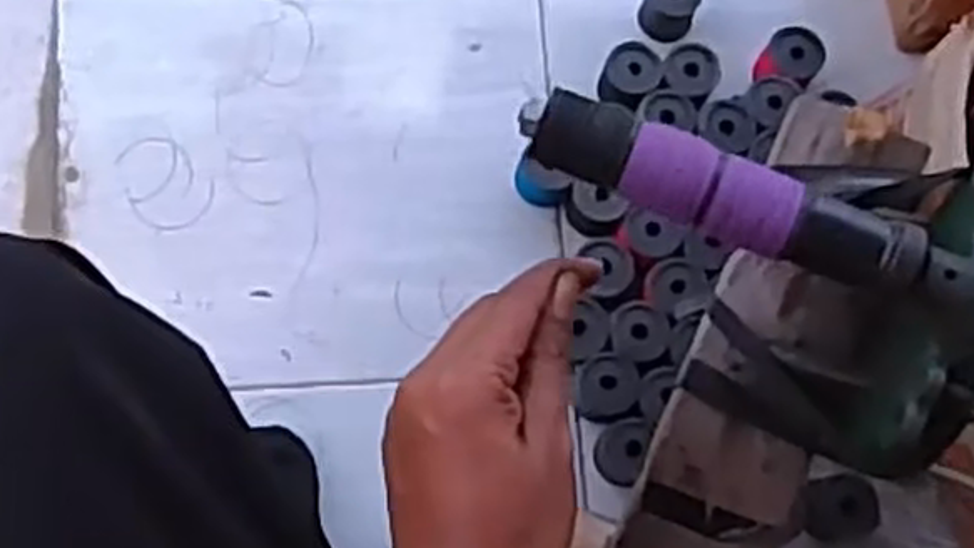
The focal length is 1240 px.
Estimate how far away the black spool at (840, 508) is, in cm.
89.0
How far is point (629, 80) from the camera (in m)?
0.959
